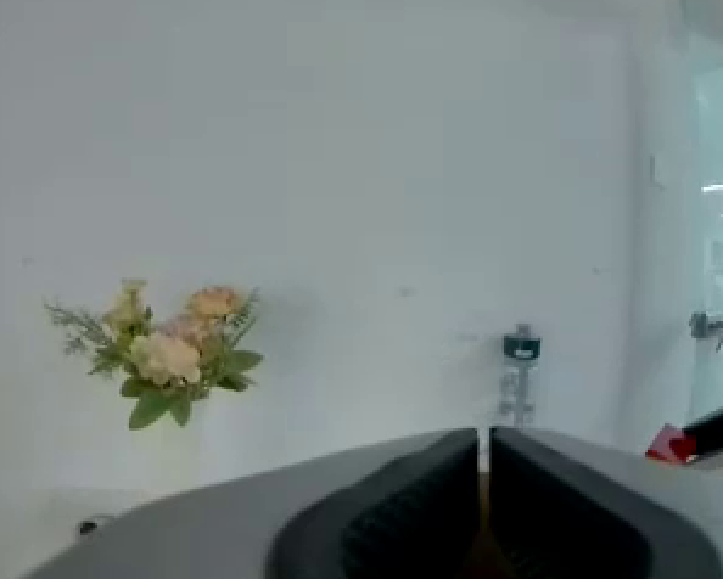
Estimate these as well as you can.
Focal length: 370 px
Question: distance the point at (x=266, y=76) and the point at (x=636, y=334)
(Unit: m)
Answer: 1.007

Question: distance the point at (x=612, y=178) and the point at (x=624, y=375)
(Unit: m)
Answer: 0.521

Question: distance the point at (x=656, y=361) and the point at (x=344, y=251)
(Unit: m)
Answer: 0.916

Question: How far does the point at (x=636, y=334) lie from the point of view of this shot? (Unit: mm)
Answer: 779

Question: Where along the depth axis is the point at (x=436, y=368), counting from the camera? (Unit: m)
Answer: 0.625

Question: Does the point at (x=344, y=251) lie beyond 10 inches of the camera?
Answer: Yes

